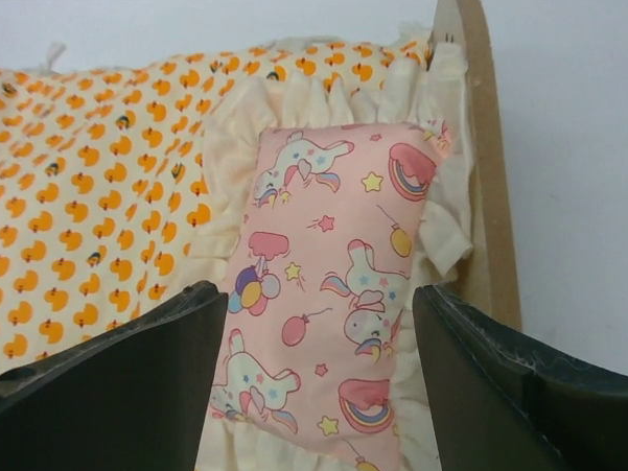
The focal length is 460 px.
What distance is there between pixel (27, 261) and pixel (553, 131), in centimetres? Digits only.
49.4
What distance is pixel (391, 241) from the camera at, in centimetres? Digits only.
23.3
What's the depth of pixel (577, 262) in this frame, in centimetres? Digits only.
43.4
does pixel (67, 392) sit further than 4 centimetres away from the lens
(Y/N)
Y
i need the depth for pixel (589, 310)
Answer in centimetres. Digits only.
42.2
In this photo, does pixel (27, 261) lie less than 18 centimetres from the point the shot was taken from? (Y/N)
N
